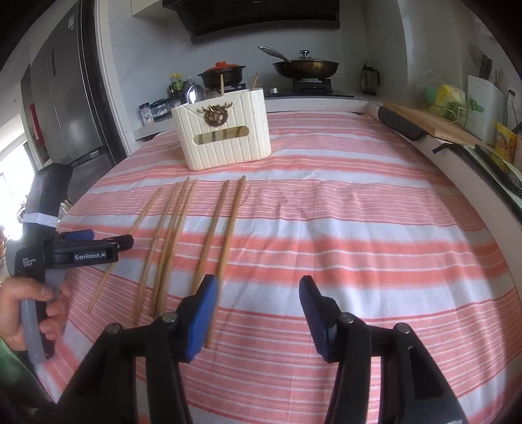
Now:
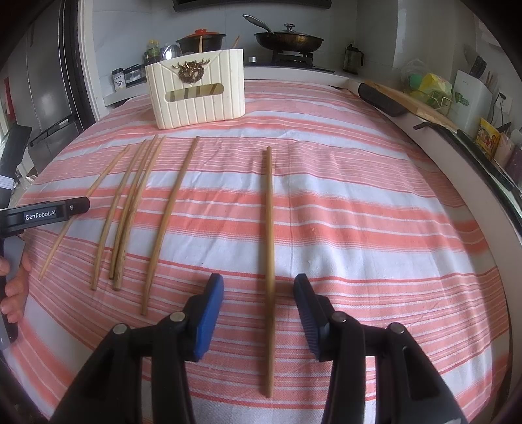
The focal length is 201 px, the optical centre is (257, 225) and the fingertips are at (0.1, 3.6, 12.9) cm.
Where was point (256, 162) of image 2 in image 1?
[283, 207]
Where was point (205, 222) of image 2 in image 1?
[237, 268]
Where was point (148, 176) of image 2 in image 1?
[184, 220]
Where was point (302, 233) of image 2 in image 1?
[325, 278]
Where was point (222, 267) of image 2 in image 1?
[252, 309]
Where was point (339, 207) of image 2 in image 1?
[360, 249]
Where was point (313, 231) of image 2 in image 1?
[334, 275]
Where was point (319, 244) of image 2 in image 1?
[340, 287]
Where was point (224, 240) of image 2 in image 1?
[254, 285]
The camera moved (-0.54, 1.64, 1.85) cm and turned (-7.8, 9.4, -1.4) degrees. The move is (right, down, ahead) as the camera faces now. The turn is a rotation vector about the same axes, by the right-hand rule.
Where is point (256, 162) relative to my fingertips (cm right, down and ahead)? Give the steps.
In image 1: (283, 207)
Lens distortion: too large to triangulate
Depth ≈ 21.3 cm
Right of the camera ≈ -0.1 cm
Down from the camera ≈ -6.9 cm
From the fingertips = (right, down, depth) - fingertips = (-0.1, -6.9, 21.3) - (0.1, 3.6, 12.9) = (-0.2, -10.5, 8.4) cm
Is that point where the fingertips would close? no
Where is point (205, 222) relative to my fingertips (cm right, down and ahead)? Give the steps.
In image 1: (237, 268)
Lens distortion: small
Corrected for the turn = (237, 268) rotated by (7.8, -9.4, 1.4) degrees = (203, 240)
Disparity in y = 240 - 222 = 18 px
Pixels from centre = 240 - 225 = 15 px
Depth = (focal length · move down - pixels from centre · move ahead) / disparity = (201 · 1.64 - 15 · 1.85) / 18 = (329.64 - 27.75) / 18 = 301.89 / 18 = 16.8 cm
Right of the camera ≈ -4.5 cm
Down from the camera ≈ -0.3 cm
From the fingertips = (right, down, depth) - fingertips = (-4.5, -0.3, 16.8) - (0.1, 3.6, 12.9) = (-4.6, -3.9, 3.9) cm
Is that point where the fingertips would close? no
